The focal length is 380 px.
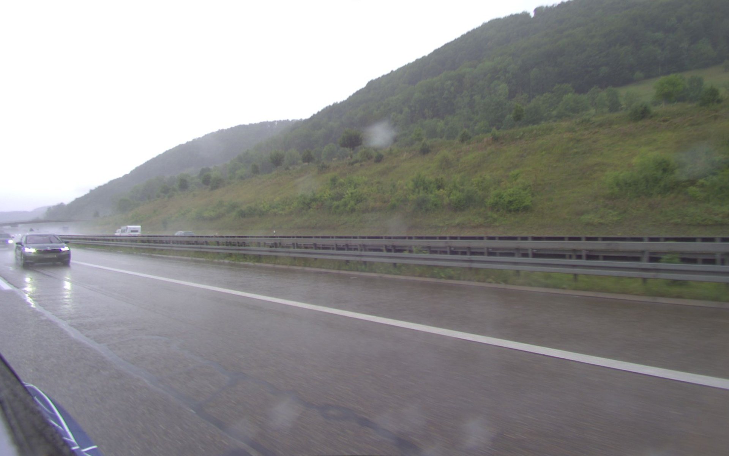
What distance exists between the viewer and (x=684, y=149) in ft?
111

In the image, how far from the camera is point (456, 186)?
41231 millimetres

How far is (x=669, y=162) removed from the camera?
1153 inches

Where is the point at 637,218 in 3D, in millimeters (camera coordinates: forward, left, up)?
(26757, -19667, 578)

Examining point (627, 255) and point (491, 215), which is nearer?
point (627, 255)

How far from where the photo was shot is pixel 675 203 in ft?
88.4

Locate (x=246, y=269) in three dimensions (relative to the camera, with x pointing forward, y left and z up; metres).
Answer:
(15.34, 4.53, -1.70)

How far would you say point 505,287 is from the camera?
9621mm

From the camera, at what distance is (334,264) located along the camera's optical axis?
14.1 metres

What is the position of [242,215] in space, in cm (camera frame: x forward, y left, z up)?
(6898, 2114, 194)

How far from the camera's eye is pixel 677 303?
24.4 ft

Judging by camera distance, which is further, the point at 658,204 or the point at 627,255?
the point at 658,204

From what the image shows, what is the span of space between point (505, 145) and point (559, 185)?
729 inches

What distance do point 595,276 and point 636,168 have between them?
1142 inches

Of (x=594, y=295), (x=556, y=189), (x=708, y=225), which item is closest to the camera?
(x=594, y=295)

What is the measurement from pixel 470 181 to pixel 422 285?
34013mm

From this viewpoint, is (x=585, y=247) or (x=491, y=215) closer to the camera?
(x=585, y=247)

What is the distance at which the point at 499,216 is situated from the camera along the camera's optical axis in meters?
33.6

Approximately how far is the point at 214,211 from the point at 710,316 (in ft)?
264

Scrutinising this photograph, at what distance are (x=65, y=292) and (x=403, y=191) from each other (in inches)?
1667

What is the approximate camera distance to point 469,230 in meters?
34.5

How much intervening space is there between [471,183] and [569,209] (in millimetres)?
14620

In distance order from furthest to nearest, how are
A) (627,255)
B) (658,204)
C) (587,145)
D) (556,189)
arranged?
1. (587,145)
2. (556,189)
3. (658,204)
4. (627,255)
